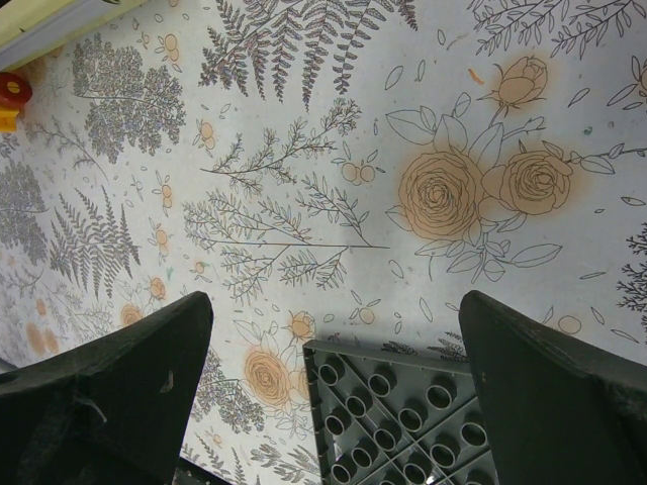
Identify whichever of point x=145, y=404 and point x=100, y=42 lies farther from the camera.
point x=100, y=42
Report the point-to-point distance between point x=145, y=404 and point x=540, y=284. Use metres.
0.156
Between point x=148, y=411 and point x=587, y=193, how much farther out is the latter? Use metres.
0.063
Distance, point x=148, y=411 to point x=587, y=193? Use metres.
0.166
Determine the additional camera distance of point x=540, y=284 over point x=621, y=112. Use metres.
0.028
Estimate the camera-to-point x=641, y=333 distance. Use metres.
0.163
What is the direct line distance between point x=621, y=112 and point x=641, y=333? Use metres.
0.084
